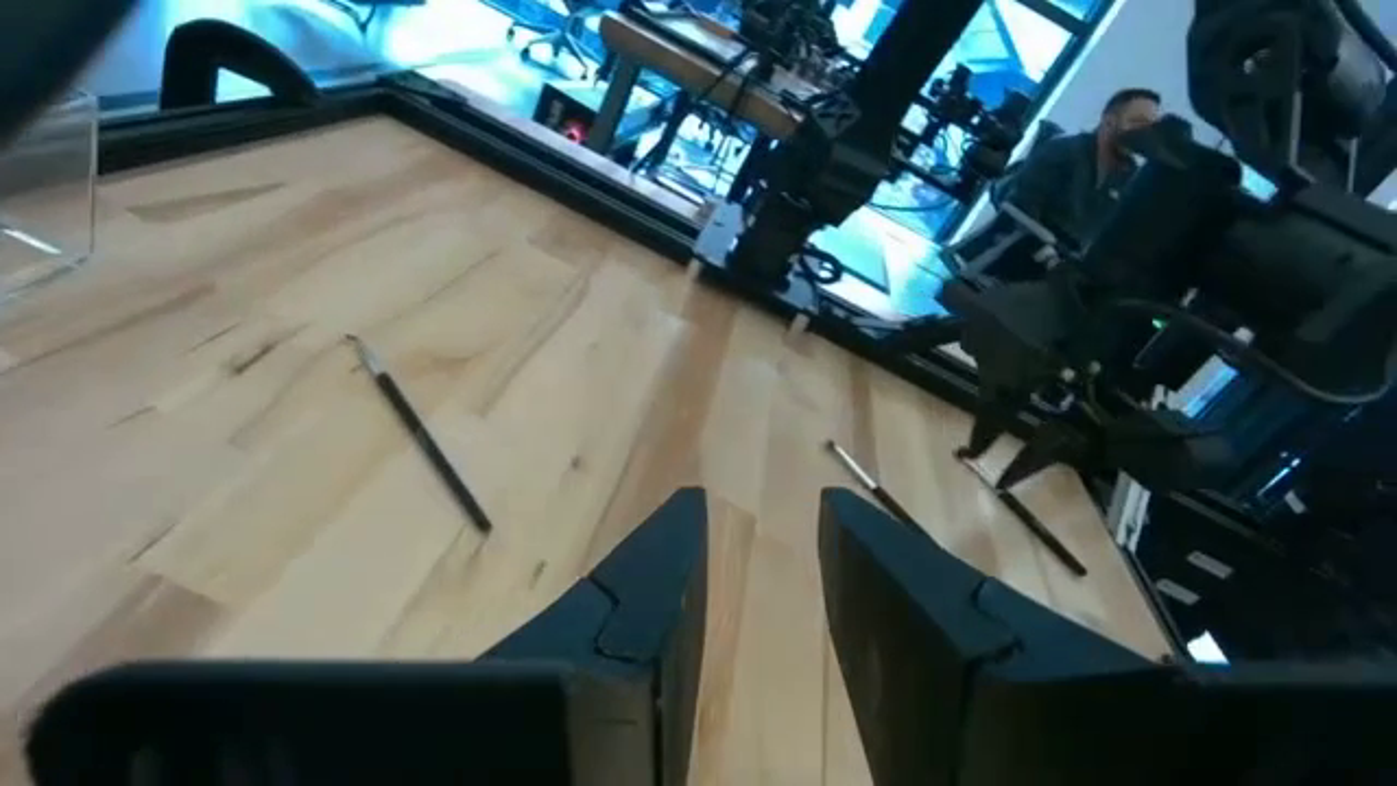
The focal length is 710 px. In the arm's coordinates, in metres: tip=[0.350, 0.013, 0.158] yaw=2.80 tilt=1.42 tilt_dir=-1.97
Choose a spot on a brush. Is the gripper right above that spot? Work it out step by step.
Brush: at (426, 446)
Spot straight below the gripper: below the image
Gap right in the image: about -0.087 m
Gap up in the image: about 0.190 m
Image right, in the arm's axes = (cos(yaw), sin(yaw)) = (cos(2.80), sin(2.80)) = (-0.942, 0.335)
Image up, in the arm's axes = (-sin(yaw), cos(yaw)) = (-0.335, -0.942)
Move = gap right * image right + gap up * image up = -0.087 * (-0.942, 0.335) + 0.190 * (-0.335, -0.942) = (0.018, -0.208) m
Target = tip + move = (0.350, 0.013) + (0.018, -0.208) = (0.368, -0.195) m
Distance to move = sqrt(0.018^2 + (-0.208)^2) = 0.209 m
Lined up (within 0.02 m)? 0.209 >= 0.02, so no
